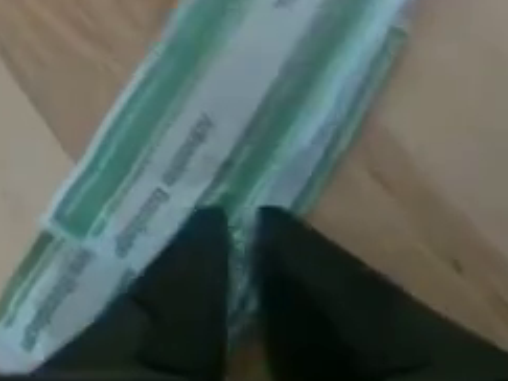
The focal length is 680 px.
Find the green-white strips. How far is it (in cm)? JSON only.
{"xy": [239, 99], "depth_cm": 12.1}
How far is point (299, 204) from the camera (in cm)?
11.2
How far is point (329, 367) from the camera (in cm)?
7.0
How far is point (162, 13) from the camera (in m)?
0.13
